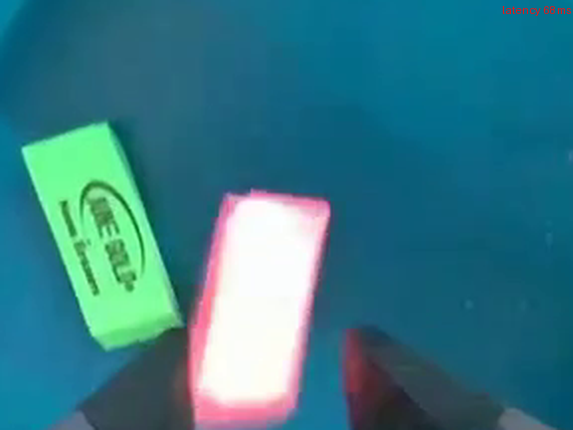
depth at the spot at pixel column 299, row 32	13.6 centimeters.
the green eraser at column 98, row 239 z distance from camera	13.5 centimeters.
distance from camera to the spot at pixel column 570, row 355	15.4 centimeters.
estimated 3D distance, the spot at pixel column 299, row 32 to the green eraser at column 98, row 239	6.1 centimeters.
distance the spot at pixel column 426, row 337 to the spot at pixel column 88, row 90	9.4 centimeters.
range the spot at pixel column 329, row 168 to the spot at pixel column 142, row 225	4.2 centimeters.
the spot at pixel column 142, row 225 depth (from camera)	13.6 centimeters.
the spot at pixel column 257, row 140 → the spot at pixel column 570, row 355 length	8.7 centimeters.
